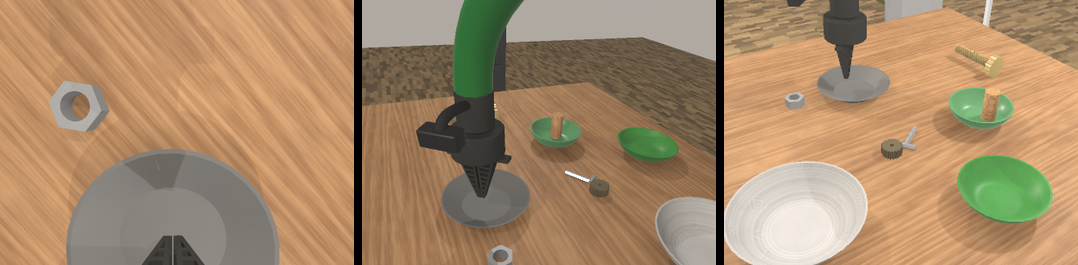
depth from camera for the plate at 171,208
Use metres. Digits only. 0.172
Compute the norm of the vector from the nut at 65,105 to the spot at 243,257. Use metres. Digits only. 0.170
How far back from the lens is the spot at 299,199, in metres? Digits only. 0.172
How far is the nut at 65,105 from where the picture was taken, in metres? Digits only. 0.163
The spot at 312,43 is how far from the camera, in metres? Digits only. 0.162
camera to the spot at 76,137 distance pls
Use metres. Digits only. 0.174
